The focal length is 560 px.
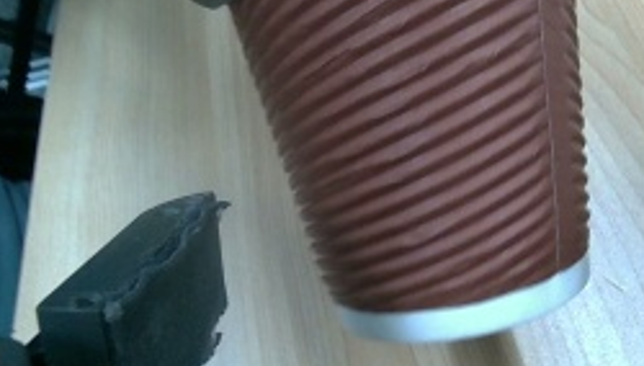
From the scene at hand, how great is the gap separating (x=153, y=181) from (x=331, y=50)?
0.160m

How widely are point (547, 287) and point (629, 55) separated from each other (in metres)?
0.165

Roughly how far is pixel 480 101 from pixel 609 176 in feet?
0.418

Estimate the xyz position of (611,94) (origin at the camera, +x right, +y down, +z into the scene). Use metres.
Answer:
(0.115, -0.036, 0.210)

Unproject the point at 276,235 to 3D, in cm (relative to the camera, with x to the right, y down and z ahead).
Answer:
(-1.6, 2.0, 21.0)

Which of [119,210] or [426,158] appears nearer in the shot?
[426,158]

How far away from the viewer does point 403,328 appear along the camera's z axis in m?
0.105

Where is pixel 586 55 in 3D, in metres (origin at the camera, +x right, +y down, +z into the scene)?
(0.111, -0.054, 0.224)

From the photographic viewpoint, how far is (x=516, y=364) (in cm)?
16.5

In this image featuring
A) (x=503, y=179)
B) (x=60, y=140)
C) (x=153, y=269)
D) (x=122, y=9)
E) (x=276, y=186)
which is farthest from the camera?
(x=122, y=9)

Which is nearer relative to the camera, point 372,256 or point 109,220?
point 372,256

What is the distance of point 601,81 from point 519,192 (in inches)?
5.91

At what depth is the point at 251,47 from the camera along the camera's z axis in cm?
11.3

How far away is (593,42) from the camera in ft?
0.743

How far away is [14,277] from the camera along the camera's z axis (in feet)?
0.835

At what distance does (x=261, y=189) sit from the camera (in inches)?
8.80

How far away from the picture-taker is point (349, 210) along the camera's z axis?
0.342 feet

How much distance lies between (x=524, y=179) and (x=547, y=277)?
2.0cm

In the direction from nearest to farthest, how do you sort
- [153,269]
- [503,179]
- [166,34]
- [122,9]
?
[153,269]
[503,179]
[166,34]
[122,9]

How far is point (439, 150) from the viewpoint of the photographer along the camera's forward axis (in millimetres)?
94

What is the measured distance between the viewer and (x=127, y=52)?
28.7 centimetres

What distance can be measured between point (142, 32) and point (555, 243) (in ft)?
0.824
